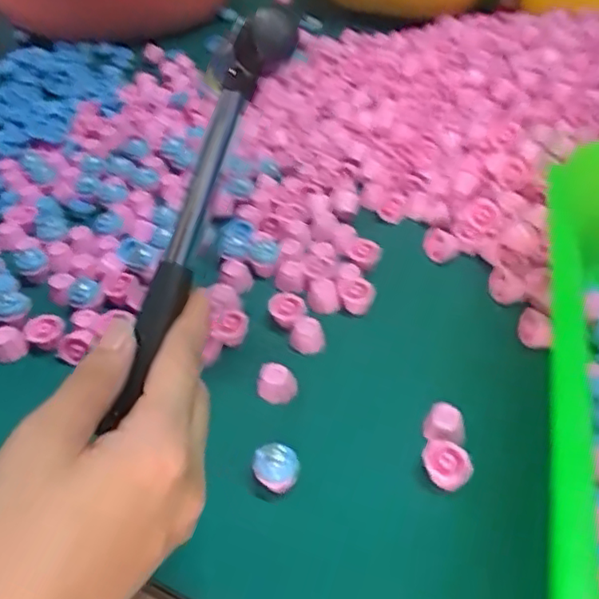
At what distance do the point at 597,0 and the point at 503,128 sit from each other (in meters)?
0.349

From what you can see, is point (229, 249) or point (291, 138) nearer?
point (229, 249)

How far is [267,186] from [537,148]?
19.2cm

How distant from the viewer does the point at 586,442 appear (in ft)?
0.989

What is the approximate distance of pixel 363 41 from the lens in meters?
0.609

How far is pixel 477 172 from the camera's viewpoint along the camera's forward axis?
44.0 cm

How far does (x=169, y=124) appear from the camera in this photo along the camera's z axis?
20.97 inches

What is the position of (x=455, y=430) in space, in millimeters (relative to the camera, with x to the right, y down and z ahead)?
(78, 65, 315)

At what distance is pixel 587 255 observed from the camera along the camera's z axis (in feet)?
1.363

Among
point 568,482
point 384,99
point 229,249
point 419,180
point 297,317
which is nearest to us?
point 568,482

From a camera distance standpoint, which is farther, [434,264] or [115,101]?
[115,101]

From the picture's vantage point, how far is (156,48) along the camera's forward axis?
2.046 feet

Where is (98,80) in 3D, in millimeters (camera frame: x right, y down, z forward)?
(-190, -208, 586)

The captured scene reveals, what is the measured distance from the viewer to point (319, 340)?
367 mm

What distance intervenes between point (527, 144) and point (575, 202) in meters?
0.056

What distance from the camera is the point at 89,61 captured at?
63.3cm

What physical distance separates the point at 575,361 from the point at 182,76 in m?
0.436

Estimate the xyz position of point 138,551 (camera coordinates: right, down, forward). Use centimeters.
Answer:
(-5.1, 8.0, 20.1)

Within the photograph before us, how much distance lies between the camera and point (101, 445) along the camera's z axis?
0.200m

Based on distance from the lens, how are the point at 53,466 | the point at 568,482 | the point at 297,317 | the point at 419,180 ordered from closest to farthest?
1. the point at 53,466
2. the point at 568,482
3. the point at 297,317
4. the point at 419,180

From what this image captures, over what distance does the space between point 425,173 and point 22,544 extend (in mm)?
366

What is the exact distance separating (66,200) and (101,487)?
12.48 inches

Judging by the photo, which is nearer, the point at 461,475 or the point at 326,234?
the point at 461,475
